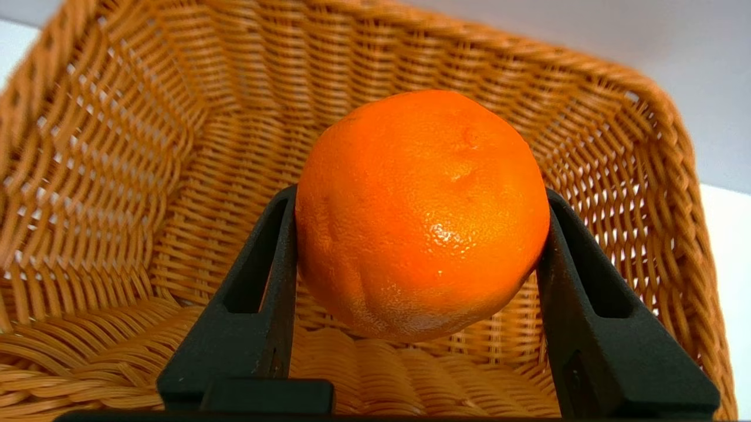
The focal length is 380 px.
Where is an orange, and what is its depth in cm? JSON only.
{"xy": [423, 211], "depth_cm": 8.3}
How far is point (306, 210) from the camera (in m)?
0.10
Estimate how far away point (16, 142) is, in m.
0.14
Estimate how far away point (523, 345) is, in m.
0.22
